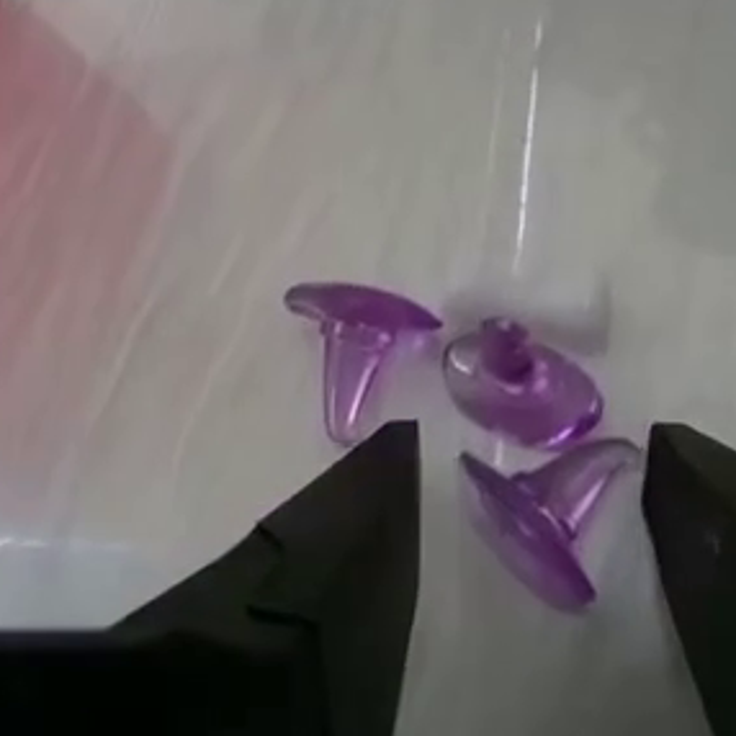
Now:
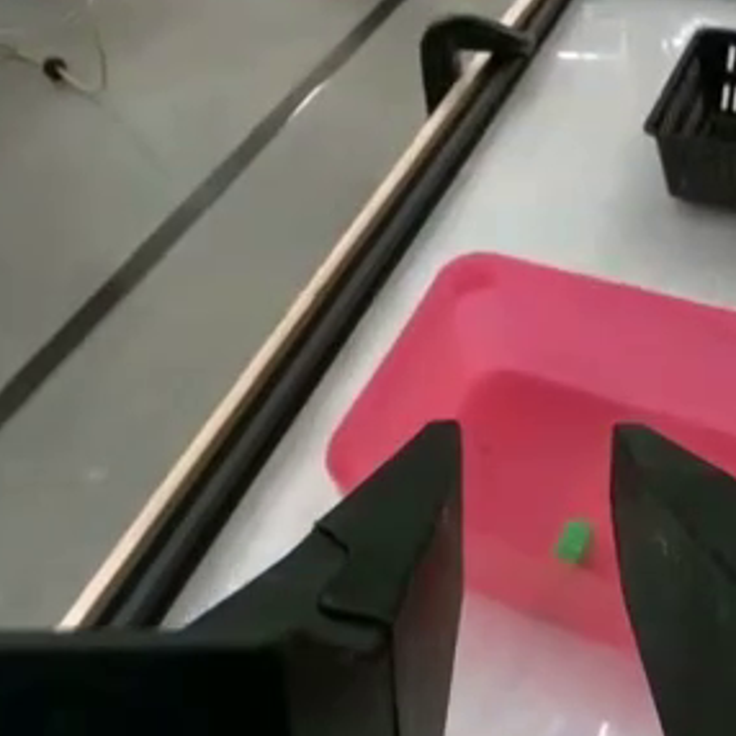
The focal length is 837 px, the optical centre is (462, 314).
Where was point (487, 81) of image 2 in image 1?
out of view
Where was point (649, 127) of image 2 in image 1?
out of view
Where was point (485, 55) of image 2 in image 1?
out of view
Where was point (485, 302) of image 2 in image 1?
out of view
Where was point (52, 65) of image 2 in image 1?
out of view
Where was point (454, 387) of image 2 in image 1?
out of view
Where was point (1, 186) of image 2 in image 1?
out of view
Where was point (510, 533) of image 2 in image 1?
out of view
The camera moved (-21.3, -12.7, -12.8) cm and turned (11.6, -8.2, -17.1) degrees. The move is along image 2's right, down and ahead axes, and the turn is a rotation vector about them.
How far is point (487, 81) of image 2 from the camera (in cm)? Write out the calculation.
Match in image 1: out of view, so can't triangulate
Estimated depth ≈ 55.5 cm
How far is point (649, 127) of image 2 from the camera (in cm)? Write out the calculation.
Match in image 1: out of view, so can't triangulate
Estimated depth ≈ 42.7 cm
